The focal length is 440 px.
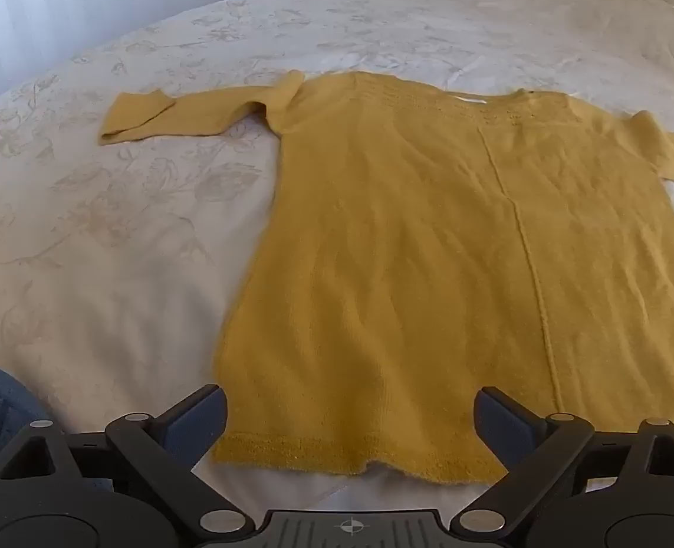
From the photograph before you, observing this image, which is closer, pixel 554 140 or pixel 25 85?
pixel 554 140

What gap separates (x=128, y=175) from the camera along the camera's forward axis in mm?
387

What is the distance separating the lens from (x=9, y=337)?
258 millimetres

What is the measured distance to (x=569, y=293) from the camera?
0.270 metres

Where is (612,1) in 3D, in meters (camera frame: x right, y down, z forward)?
(0.721, -0.739, 0.826)

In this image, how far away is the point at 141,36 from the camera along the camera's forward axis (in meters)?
0.680

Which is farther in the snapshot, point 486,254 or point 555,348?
point 486,254

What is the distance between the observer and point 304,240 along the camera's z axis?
316 mm

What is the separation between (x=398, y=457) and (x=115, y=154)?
41.0 cm

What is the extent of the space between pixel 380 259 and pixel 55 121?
0.513 metres

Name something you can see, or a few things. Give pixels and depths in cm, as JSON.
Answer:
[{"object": "bed", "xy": [61, 227], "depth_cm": 34.6}, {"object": "mustard-yellow knit sweater", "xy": [450, 263], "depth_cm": 29.7}]

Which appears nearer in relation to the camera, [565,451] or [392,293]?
[565,451]

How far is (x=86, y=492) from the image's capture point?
6.2 centimetres

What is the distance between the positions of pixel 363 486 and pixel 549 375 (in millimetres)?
126

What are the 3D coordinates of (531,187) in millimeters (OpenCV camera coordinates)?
(170, -77, 354)

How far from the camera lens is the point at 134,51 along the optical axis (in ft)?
2.110

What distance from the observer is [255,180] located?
0.370m

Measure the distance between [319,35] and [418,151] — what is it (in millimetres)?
406
